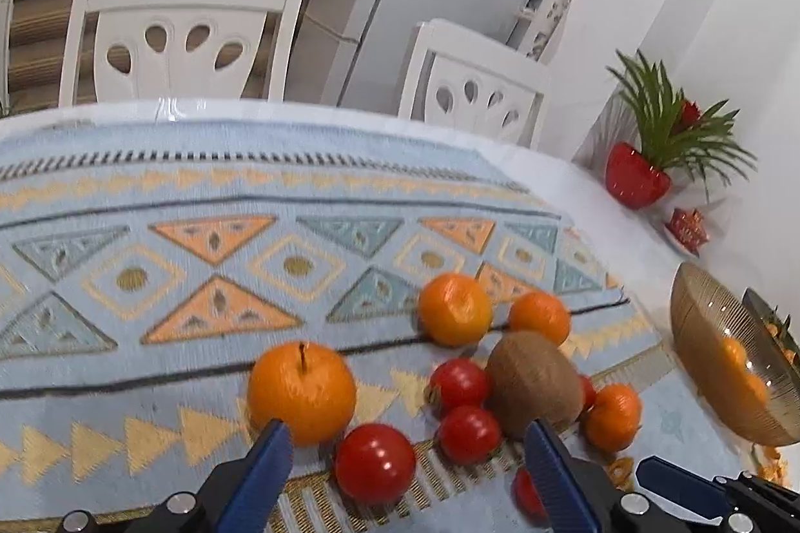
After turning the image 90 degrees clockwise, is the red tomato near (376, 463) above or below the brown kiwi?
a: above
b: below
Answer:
a
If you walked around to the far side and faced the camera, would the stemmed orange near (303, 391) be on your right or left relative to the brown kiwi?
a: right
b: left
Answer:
a
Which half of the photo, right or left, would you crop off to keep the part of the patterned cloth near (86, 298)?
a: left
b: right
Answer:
b
